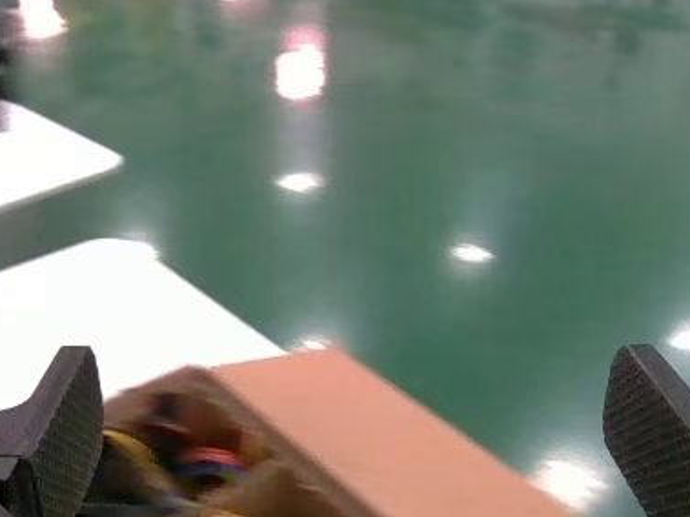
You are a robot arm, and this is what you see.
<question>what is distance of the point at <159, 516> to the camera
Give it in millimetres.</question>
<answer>448 millimetres</answer>
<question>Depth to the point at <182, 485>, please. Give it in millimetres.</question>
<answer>490 millimetres</answer>
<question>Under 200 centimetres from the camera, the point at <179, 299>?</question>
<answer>Yes</answer>
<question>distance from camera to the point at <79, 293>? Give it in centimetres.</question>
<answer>111.4 centimetres</answer>
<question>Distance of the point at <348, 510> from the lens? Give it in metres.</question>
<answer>0.456 metres</answer>
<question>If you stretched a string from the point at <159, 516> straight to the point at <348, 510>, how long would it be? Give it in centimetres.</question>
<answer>11.1 centimetres</answer>
